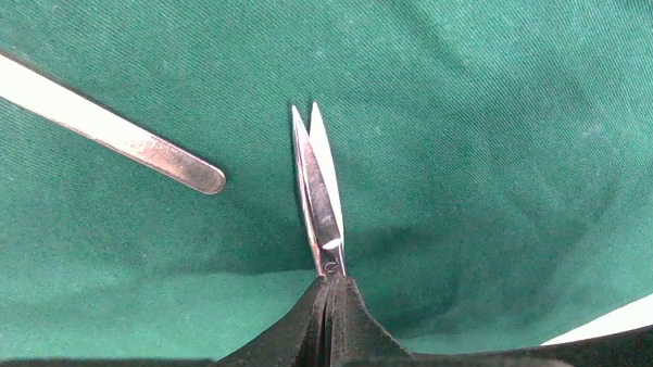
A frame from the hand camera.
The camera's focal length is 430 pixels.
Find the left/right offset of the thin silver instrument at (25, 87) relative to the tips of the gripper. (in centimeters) left: 6.4 centimeters
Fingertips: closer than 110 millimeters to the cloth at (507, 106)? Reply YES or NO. YES
